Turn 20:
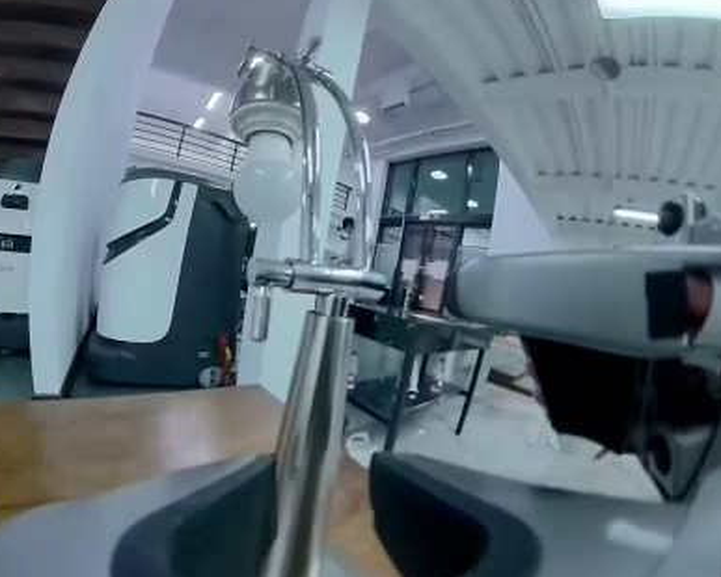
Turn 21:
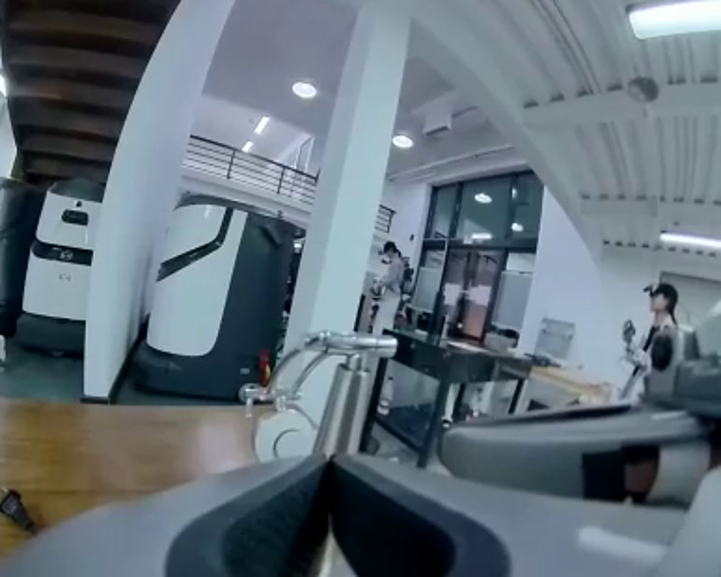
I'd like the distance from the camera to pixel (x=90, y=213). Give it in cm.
109.1 centimeters or so.

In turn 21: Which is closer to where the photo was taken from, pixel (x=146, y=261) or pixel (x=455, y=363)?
Pixel (x=455, y=363), by the look of it.

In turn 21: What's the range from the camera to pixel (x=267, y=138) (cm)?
I'd estimate 527.5 centimeters.

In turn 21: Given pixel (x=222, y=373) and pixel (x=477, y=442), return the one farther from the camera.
It's pixel (x=222, y=373).

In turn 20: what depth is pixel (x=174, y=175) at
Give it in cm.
The depth is 103.1 centimeters.

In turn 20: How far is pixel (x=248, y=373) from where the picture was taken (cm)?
Estimated at 106.3 centimeters.

